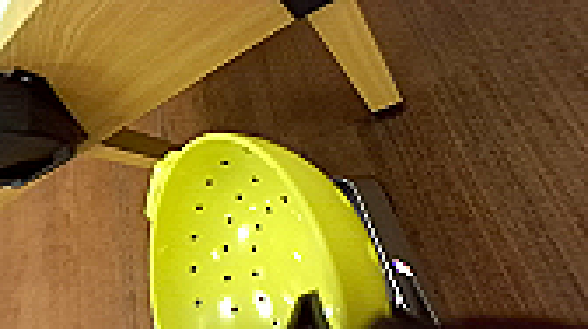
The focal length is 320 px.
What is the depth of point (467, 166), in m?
0.747
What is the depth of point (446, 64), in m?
0.808
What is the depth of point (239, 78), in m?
1.214
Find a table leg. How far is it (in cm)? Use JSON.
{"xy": [355, 57], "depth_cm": 62.8}
